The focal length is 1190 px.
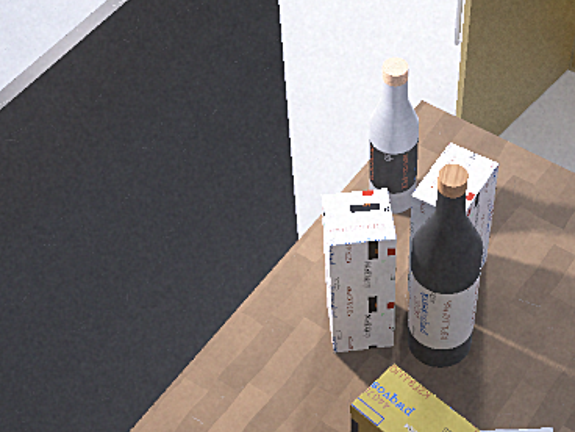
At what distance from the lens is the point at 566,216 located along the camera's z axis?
1.50m

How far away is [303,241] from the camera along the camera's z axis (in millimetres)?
1503

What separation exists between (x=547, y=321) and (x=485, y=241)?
121 mm

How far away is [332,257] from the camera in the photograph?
49.25 inches

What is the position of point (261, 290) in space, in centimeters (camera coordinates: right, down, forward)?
(-3.1, 9.1, 146.1)

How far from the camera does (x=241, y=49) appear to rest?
5.535 feet

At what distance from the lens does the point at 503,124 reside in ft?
8.39

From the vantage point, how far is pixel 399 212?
152.2 centimetres

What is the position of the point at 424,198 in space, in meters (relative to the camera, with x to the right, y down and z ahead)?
(0.150, -0.020, 1.299)

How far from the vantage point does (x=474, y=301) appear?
130.1 cm

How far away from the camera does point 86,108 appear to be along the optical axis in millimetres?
1450
